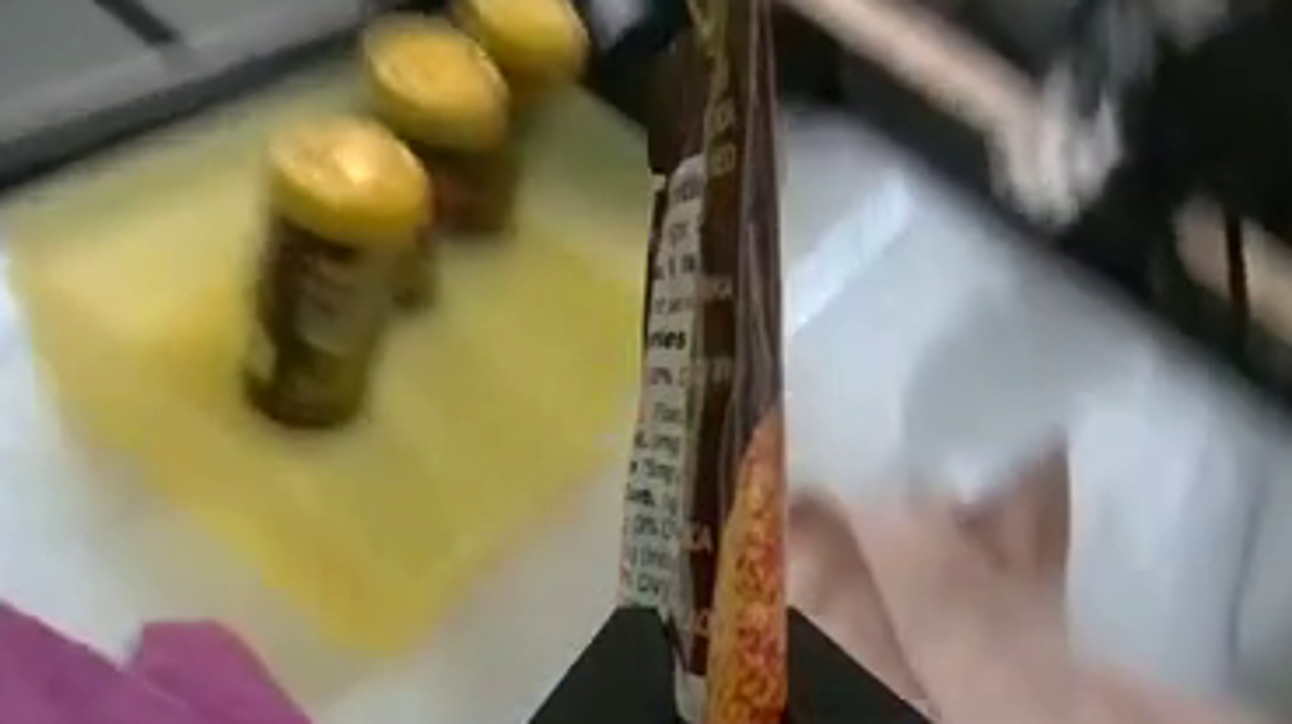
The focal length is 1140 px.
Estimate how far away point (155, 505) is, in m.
0.396
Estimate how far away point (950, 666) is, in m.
0.420
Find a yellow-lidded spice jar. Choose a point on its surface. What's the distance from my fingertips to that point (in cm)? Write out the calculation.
Where the fingertips would meet: at (704, 669), depth ≈ 11.0 cm
Yellow-lidded spice jar: at (348, 180), depth ≈ 35.7 cm
Forward = object depth - fingertip depth = 35.7 - 11.0 = 24.7 cm
Right of the fingertips ≈ -8.9 cm
Down from the fingertips ≈ -11.1 cm
Total distance = √(forward² + right² + down²) = √(24.7² + (-8.9)² + (-11.1)²) = 28.5 cm
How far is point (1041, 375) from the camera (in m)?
0.618
